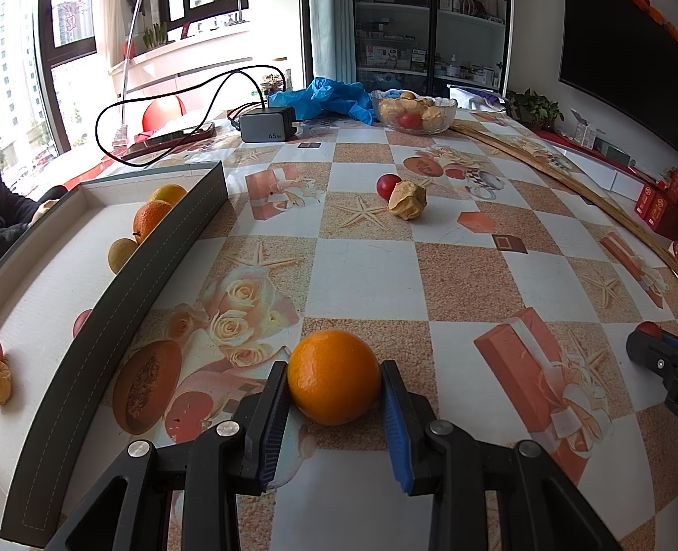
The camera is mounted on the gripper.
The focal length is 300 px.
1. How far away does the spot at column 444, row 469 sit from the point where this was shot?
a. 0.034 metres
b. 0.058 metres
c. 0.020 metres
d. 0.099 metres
b
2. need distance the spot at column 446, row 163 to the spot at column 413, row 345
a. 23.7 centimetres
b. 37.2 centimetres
a
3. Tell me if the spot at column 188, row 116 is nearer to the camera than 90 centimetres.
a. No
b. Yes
b
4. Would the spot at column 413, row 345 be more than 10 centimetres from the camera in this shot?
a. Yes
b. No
a
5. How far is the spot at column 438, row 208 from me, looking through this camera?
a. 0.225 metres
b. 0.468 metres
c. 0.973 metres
a
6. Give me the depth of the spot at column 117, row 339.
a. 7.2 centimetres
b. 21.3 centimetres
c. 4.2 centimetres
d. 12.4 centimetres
d
